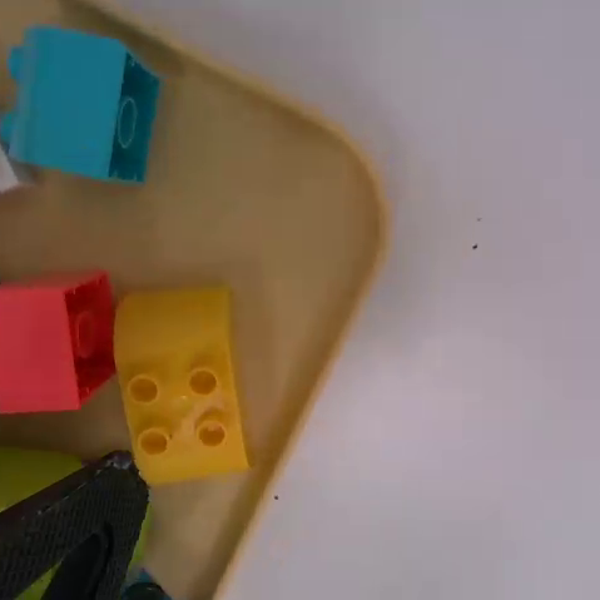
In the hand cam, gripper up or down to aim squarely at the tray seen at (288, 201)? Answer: The gripper should go up.
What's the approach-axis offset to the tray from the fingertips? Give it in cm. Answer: 8.3 centimeters ahead.
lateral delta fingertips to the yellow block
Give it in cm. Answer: 5.6 centimeters left, roughly.
